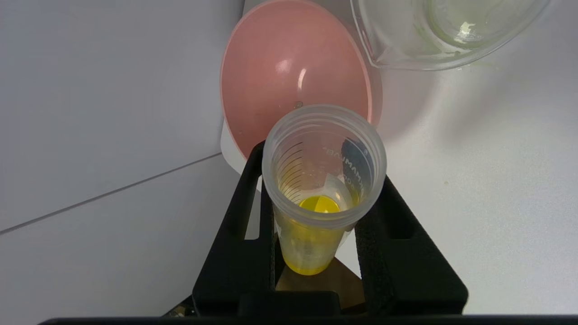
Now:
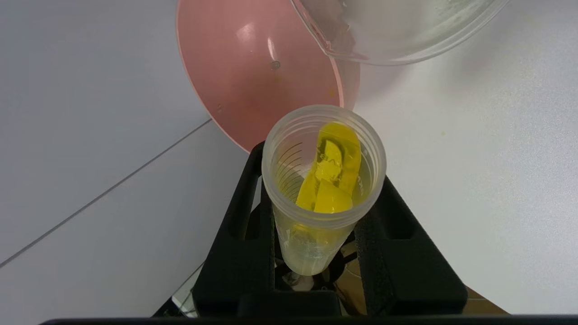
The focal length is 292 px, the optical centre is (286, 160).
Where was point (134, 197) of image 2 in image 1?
[124, 211]
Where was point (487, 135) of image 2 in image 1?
[488, 185]
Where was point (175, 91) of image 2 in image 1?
[196, 115]
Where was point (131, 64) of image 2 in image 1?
[169, 77]
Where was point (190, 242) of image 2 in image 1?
[159, 285]
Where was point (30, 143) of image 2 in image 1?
[56, 121]
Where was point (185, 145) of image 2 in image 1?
[188, 171]
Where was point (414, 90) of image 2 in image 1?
[424, 138]
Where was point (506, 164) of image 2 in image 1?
[505, 215]
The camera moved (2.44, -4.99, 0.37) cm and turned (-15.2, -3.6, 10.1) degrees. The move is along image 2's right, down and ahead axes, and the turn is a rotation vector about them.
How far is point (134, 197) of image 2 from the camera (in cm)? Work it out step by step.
In image 1: (124, 211)
Lens distortion: small
With the camera's turn undone = (124, 211) rotated by (15.2, 3.6, -10.1) degrees = (155, 158)
Parallax in y = 158 − 197 = -39 px
Pixels from centre = 158 − 160 = -2 px
Depth = (focal length × move down − pixels from centre × move ahead) / parallax = (292 × (-4.99) − (-2) × 0.37) / (-39) = (-1457.08 − (-0.74)) / (-39) = -1456.34 / (-39) = 37.3 cm
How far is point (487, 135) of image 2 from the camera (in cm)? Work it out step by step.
In image 1: (488, 185)
Lens distortion: small
With the camera's turn undone = (488, 185) rotated by (15.2, 3.6, -10.1) degrees = (517, 66)
Parallax in y = 66 − 135 = -69 px
Pixels from centre = 66 − 160 = -94 px
Depth = (focal length × move down − pixels from centre × move ahead) / parallax = (292 × (-4.99) − (-94) × 0.37) / (-69) = (-1457.08 − (-34.78)) / (-69) = -1422.3 / (-69) = 20.6 cm
